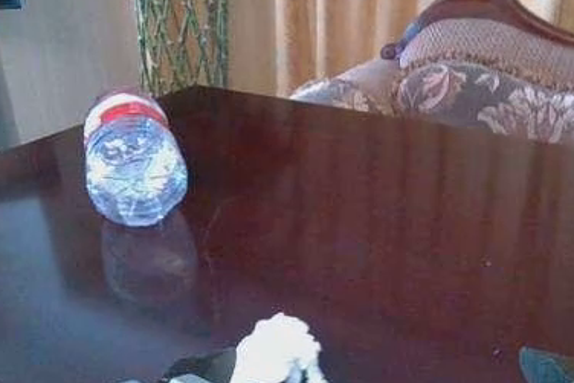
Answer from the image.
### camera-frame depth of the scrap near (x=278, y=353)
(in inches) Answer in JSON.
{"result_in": 10.2}

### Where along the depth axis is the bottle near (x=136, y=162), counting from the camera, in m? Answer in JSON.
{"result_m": 0.399}

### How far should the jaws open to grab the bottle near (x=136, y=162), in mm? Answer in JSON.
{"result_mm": 64}

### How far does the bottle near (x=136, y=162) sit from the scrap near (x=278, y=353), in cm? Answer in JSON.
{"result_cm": 20.3}

